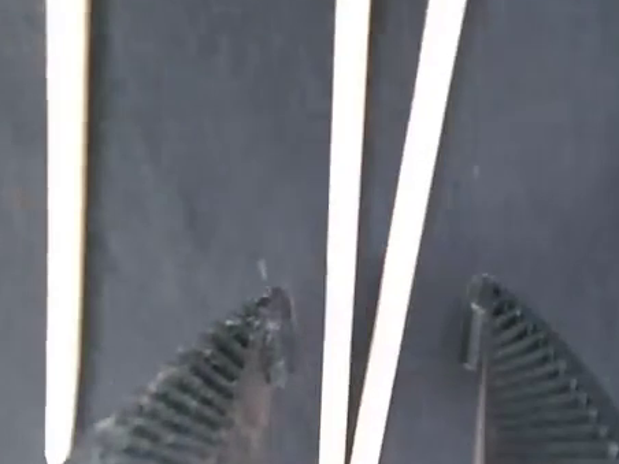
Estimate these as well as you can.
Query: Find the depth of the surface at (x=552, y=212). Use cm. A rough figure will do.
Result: 13 centimeters.
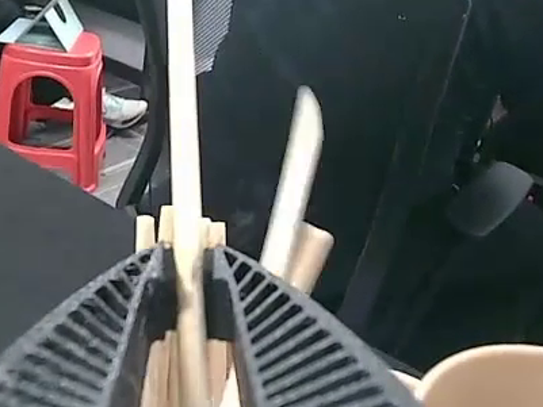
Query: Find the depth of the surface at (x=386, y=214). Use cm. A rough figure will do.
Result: 77 centimeters.
